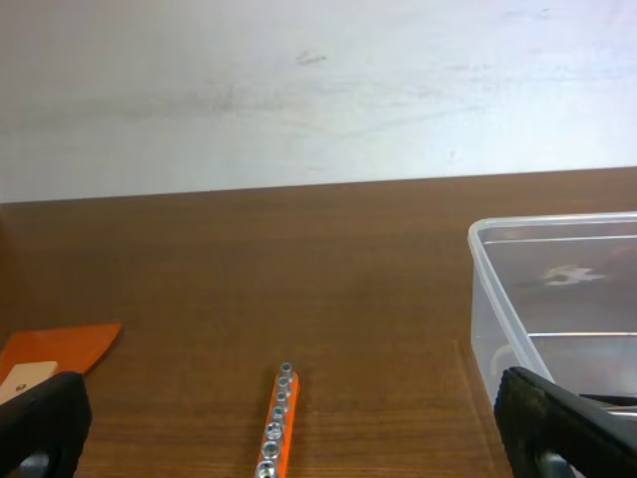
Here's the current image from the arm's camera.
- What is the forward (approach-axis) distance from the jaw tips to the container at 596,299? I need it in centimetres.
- 19.6 cm
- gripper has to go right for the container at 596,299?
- Yep
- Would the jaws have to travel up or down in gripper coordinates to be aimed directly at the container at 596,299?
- Down
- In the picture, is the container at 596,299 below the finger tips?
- Nope
